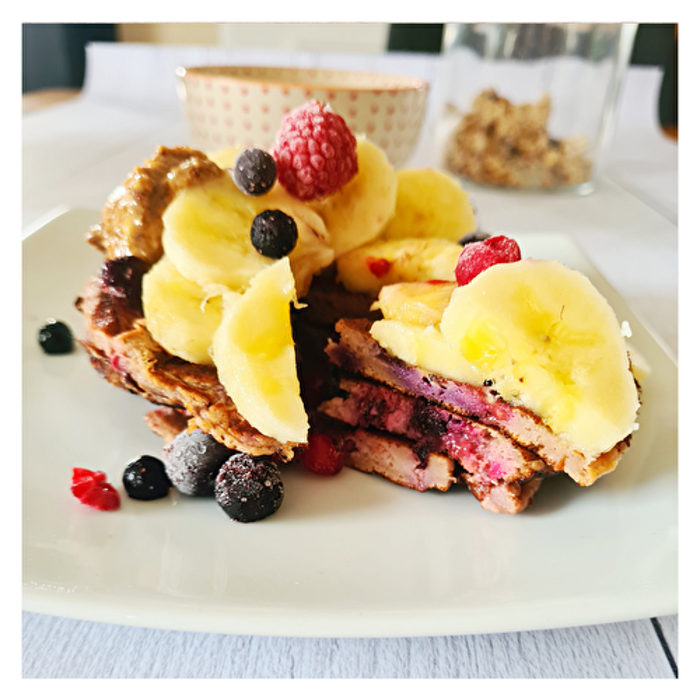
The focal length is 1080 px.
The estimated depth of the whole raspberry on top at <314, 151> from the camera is 10.1 inches.
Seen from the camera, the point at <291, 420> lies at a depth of 9.1 inches.
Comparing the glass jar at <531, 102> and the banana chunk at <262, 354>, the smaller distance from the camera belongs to the banana chunk.
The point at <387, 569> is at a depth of 8.5 inches.
